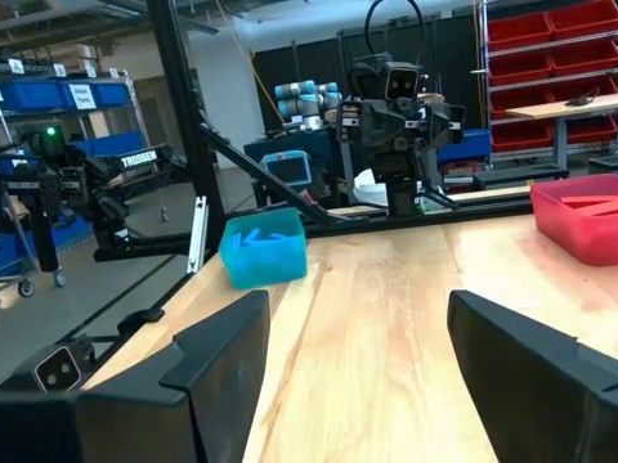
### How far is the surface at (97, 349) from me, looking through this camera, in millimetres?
524 millimetres.

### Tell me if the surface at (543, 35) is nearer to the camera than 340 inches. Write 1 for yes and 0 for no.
1

